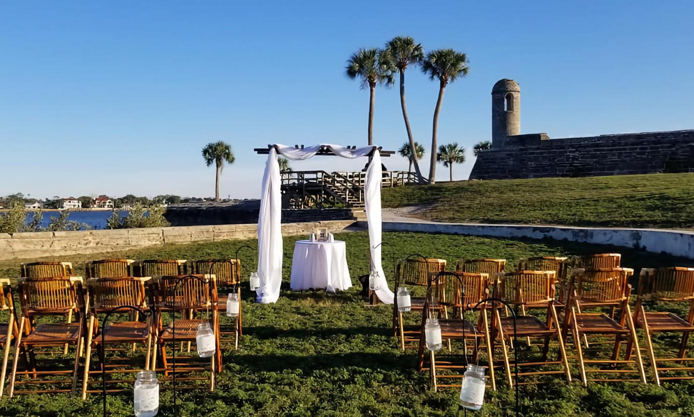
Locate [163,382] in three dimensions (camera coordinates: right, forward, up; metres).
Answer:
(-1.65, 4.53, -1.56)

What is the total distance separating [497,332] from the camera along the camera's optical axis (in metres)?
5.23

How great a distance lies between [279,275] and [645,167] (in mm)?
26958

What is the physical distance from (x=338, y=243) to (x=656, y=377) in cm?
538

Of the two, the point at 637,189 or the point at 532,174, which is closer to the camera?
the point at 637,189

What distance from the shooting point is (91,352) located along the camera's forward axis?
514 cm

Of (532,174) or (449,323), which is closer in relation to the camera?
(449,323)

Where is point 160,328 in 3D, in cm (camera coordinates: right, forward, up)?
(-174, 469, -112)

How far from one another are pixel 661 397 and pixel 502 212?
16.2 m

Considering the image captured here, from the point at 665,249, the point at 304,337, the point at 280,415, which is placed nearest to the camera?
the point at 280,415

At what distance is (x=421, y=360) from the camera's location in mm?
4734

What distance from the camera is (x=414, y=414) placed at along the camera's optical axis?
12.8 feet

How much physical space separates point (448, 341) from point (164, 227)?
42.7 feet

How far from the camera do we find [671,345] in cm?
566

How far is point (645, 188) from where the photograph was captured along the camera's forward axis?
19.9m

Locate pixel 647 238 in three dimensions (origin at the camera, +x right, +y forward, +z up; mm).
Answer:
(7050, 11820, -693)

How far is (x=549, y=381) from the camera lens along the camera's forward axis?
4.56 metres

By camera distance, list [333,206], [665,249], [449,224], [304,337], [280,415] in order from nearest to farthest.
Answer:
[280,415], [304,337], [665,249], [449,224], [333,206]

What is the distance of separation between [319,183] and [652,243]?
60.1 ft

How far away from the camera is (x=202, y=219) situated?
4128 centimetres

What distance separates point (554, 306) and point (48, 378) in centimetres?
475

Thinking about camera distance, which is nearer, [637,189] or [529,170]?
[637,189]

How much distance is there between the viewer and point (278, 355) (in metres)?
5.32
